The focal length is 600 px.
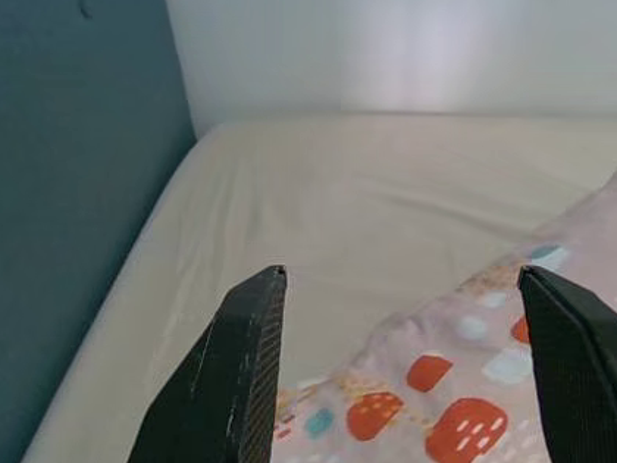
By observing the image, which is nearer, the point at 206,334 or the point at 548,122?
the point at 206,334

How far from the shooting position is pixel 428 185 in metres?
0.771

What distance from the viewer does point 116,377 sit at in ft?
1.890

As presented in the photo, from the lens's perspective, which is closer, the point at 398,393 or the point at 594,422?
the point at 594,422

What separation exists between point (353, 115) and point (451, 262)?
0.348m

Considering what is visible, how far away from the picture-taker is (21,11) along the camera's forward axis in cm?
54.6

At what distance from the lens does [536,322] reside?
0.103 meters

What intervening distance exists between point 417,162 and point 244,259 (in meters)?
0.280

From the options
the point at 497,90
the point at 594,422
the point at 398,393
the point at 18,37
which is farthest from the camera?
the point at 497,90

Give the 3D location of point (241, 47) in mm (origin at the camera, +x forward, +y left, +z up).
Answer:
(893, 99, 275)

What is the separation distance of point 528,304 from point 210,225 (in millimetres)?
661

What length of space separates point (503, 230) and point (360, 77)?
34.4cm

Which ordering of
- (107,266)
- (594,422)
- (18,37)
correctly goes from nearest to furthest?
(594,422)
(18,37)
(107,266)

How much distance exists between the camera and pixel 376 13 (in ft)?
2.766

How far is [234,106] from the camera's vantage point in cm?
94.7

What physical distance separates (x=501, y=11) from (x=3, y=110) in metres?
0.642

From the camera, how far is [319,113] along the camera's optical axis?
0.927 meters

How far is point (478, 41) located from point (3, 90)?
61.9 centimetres

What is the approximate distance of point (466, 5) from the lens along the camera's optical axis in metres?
0.820

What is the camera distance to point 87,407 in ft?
1.811

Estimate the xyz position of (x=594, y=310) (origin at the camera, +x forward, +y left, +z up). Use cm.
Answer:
(8.9, -4.3, -1.2)

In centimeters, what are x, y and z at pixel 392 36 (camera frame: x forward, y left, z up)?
(85.7, -12.4, 28.5)

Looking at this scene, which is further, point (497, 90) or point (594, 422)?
point (497, 90)
